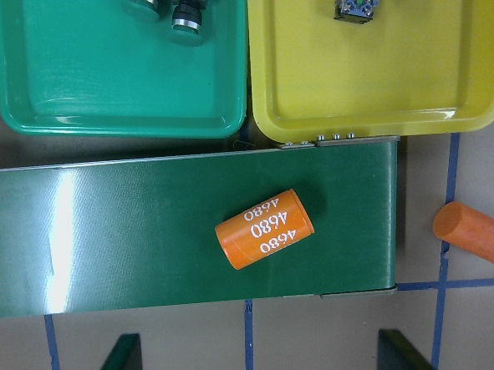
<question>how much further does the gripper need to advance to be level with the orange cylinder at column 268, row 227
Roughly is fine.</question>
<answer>19 cm</answer>
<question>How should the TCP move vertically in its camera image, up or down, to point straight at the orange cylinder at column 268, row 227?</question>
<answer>up</answer>
